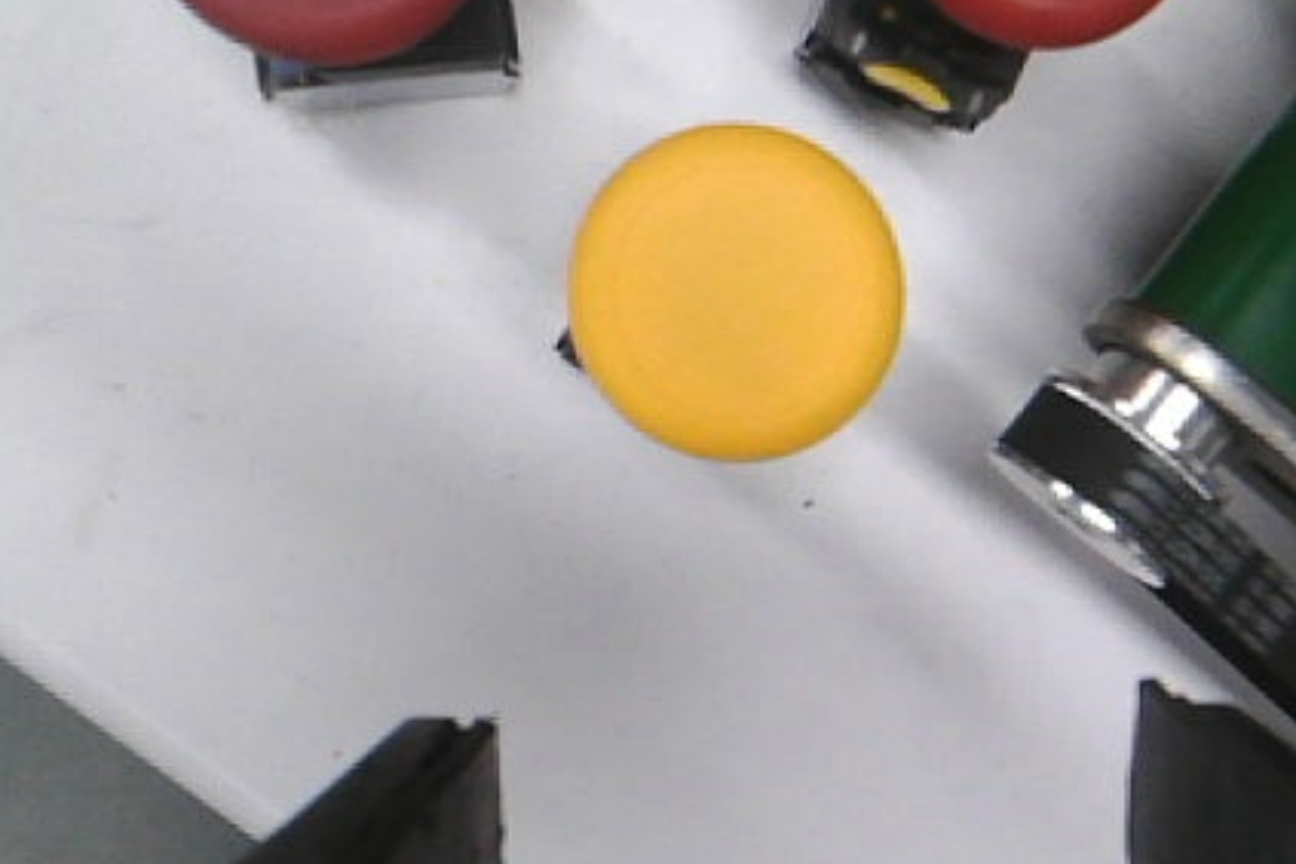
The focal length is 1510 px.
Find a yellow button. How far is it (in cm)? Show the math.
Position in the image: (736, 271)
Opposite edges: (571, 292), (902, 292)
Span in the image = 902 - 571 = 331 px
Real span ≈ 3.8 cm
Distance = focal length × real span / span in the image = 1510 × 3.8 / 331 = 17.3 cm
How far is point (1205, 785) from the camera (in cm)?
10.2
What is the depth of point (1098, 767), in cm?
26.5
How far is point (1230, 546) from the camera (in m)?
0.190
